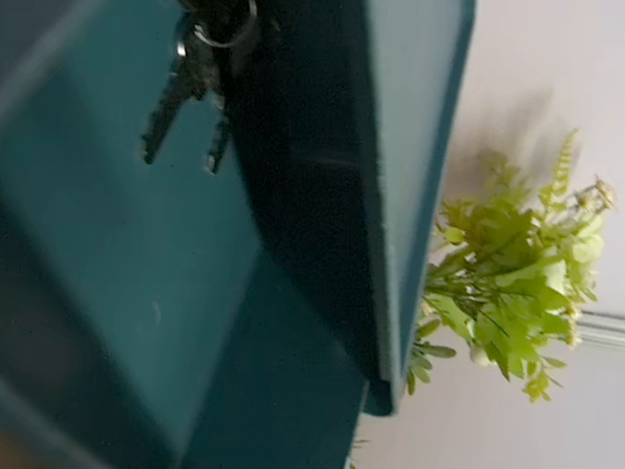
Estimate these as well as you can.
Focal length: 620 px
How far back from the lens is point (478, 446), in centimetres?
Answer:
80.2
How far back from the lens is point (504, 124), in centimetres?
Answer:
66.1
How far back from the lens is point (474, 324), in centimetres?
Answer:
64.1
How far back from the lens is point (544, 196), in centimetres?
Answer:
60.3
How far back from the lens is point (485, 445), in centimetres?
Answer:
80.2
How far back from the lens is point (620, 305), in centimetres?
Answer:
83.6
